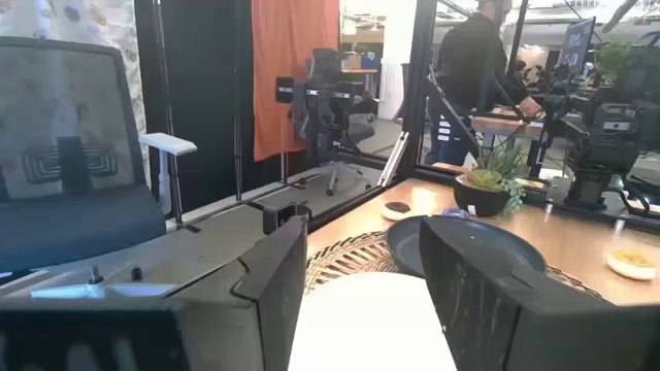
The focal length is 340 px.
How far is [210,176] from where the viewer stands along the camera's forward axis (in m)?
2.49

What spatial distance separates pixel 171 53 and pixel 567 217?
86.22 inches

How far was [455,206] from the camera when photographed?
656mm

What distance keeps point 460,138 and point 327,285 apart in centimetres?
54.1

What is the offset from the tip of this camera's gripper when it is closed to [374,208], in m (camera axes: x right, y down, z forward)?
(0.076, 0.028, 0.523)

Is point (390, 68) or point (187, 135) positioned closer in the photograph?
point (187, 135)

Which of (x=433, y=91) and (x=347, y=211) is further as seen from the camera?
(x=433, y=91)

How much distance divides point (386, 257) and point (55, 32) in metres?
1.78

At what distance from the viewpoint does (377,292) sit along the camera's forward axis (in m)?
0.37

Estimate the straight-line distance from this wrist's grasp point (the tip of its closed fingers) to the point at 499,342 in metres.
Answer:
0.05

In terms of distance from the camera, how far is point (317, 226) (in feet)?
1.88

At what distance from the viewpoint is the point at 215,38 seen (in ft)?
7.34

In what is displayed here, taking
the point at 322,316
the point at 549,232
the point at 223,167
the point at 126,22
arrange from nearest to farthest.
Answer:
1. the point at 322,316
2. the point at 549,232
3. the point at 126,22
4. the point at 223,167

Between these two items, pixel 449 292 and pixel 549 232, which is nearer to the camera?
pixel 449 292

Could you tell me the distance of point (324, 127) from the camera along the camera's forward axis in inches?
34.60

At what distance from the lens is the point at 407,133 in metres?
0.80

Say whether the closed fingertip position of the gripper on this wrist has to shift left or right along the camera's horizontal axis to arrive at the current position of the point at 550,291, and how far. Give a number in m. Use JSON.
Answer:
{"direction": "right", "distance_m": 0.031}

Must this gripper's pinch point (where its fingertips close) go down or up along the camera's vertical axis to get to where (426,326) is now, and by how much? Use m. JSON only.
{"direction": "down", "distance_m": 0.124}

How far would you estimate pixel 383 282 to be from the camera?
1.232ft

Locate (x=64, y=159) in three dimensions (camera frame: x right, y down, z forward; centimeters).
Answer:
(-79.8, -7.4, 100.2)

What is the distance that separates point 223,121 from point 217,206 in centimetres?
64.8

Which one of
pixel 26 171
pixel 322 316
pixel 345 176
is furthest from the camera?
pixel 345 176

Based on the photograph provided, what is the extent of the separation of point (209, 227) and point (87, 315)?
7.755ft

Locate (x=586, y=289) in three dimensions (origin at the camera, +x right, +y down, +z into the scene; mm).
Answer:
(315, 129, 406)

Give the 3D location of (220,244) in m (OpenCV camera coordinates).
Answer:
(-0.659, 0.369, 2.032)

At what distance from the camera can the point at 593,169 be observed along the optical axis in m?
0.60

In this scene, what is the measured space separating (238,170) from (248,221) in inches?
19.44
